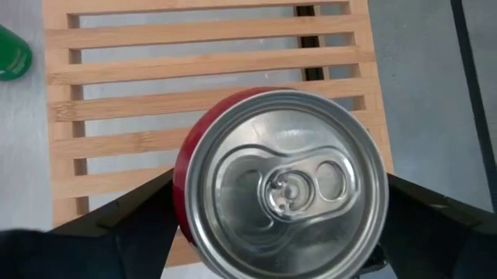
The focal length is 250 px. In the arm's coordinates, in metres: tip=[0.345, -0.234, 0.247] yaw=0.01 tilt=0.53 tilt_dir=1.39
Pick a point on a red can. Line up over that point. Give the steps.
Red can: at (283, 186)
Spot straight below the gripper: (272, 181)
Offset right in the image ≈ -0.003 m
Offset up in the image ≈ -0.002 m
Image right, in the arm's axes = (cos(yaw), sin(yaw)) = (cos(0.01), sin(0.01)) = (1.000, 0.010)
Image up, in the arm's axes = (-sin(yaw), cos(yaw)) = (-0.010, 1.000)
Move = offset right · image right + offset up · image up = -0.003 · (1.000, 0.010) + (-0.002) · (-0.010, 1.000) = (-0.003, -0.002) m
Goal = tip + move = (0.345, -0.234) + (-0.003, -0.002) = (0.342, -0.236) m
Length of the move = √((-0.003)² + (-0.002)²) = 0.004 m
Lined up already (within 0.02 m)? 0.004 < 0.02, so yes
